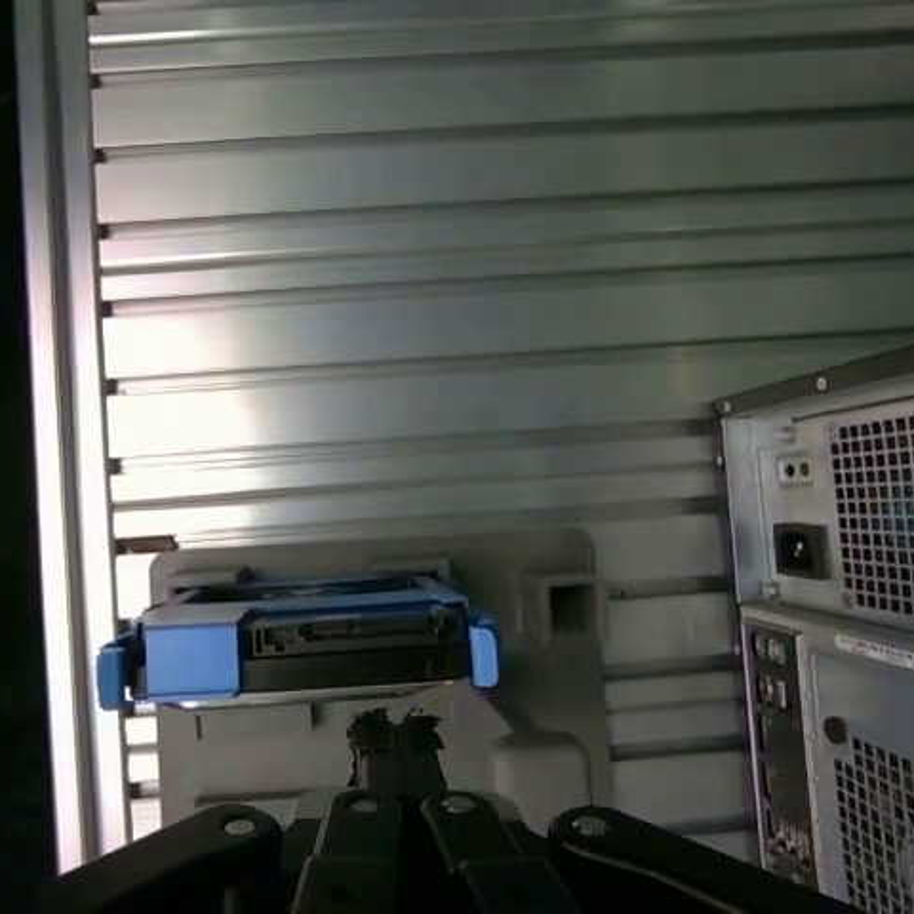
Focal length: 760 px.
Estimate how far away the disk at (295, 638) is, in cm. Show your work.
Physical span ≈ 10.9 cm
Edge pixels: (102, 651), (493, 625)
Span in pixels = √((493 - 102)² + (651 - 625)²) = 392 px
Distance from the camera = focal length · physical span / span in pixels = 760 · 10.9 / 392 = 21.1 cm
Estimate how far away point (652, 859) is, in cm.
10.1
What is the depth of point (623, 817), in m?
0.111
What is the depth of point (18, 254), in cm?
122.4
